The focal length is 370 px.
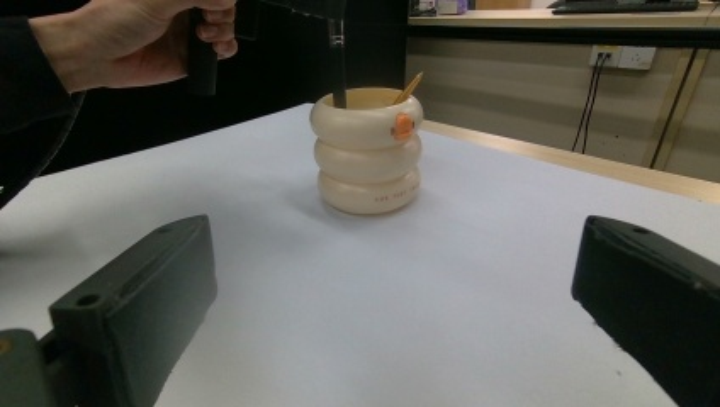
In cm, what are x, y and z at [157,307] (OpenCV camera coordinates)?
(-3.5, 1.8, 6.4)

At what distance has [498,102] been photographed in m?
1.523

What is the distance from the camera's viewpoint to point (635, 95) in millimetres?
1232

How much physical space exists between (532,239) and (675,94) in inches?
50.70

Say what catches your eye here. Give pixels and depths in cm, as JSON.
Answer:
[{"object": "holder", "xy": [367, 153], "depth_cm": 31.3}]

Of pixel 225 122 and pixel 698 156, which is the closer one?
pixel 225 122

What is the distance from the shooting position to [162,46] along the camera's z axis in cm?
30.6

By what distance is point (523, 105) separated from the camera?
146.4 cm

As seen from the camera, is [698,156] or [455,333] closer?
[455,333]

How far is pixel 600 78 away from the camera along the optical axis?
1.273 metres

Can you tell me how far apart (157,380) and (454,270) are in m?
0.235

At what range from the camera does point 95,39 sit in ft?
0.887

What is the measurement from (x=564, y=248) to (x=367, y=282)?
0.158m

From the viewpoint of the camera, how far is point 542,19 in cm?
111.3

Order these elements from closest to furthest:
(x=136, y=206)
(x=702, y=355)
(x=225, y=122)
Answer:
1. (x=702, y=355)
2. (x=136, y=206)
3. (x=225, y=122)

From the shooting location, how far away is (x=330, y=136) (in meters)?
0.313

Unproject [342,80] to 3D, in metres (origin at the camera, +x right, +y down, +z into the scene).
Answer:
(-0.016, -0.111, 0.333)

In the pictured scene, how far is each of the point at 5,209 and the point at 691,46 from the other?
1.246 meters
